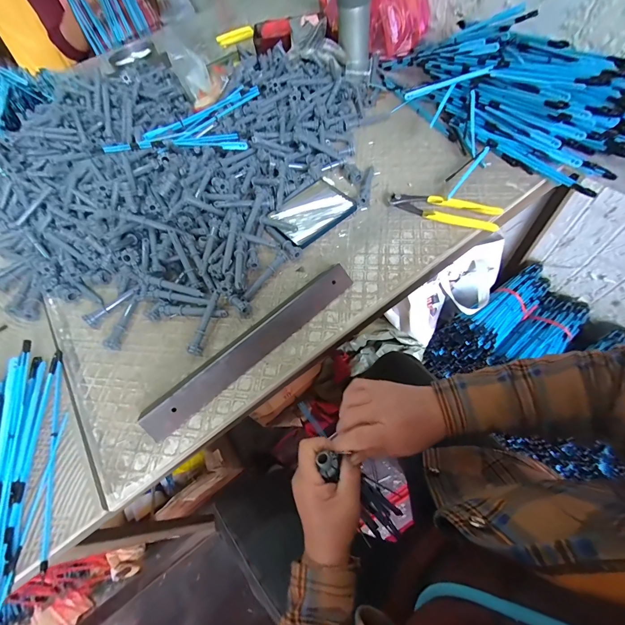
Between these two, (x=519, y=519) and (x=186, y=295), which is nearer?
(x=519, y=519)

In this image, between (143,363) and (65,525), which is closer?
(65,525)

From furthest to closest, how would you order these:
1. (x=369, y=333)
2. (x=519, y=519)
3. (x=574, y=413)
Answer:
(x=369, y=333), (x=574, y=413), (x=519, y=519)

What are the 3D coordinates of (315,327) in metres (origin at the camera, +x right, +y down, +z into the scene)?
(0.004, 0.021, 0.419)

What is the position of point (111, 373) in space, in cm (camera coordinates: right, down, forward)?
(-27.2, 8.3, 42.3)

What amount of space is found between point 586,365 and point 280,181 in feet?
1.58

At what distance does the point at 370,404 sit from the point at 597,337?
847 mm

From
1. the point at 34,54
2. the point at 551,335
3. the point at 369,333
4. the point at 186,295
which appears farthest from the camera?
the point at 34,54

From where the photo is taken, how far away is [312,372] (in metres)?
1.06

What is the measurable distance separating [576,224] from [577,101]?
38.1 centimetres

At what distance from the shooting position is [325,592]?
11.25 inches

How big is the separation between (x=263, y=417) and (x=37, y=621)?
28.07 inches

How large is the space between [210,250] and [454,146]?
47.0 centimetres

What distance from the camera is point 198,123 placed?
61.4cm

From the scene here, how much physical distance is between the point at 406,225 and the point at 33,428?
57.0 cm

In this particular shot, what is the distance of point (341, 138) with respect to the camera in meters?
0.60

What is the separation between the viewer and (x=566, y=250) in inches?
30.71

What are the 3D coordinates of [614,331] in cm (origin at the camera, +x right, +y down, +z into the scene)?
(71.8, 4.5, 74.6)

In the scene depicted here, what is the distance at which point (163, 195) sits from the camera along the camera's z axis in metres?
0.50

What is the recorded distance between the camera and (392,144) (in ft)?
1.94

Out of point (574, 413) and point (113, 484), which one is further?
point (113, 484)

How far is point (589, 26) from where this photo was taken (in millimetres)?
536

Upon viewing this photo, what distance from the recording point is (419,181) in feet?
1.75
